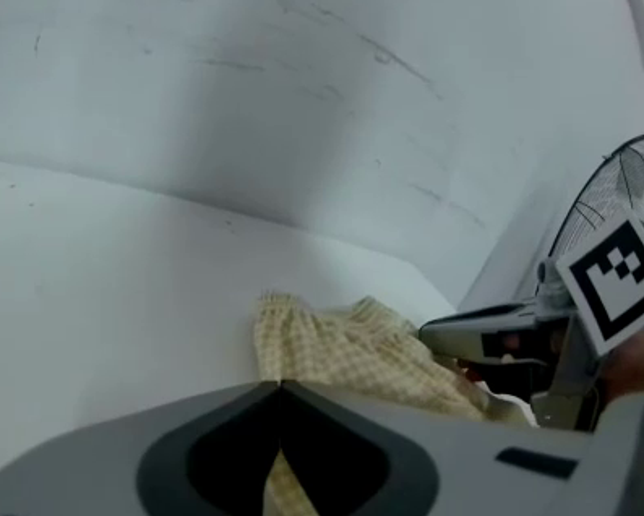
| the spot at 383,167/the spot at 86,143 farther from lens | The spot at 383,167 |
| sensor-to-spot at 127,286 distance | 15.1 centimeters |
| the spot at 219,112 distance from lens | 25.9 centimeters |
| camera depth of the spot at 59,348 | 8.8 centimeters |
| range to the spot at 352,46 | 26.6 centimeters |
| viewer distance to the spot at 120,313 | 13.2 centimeters |
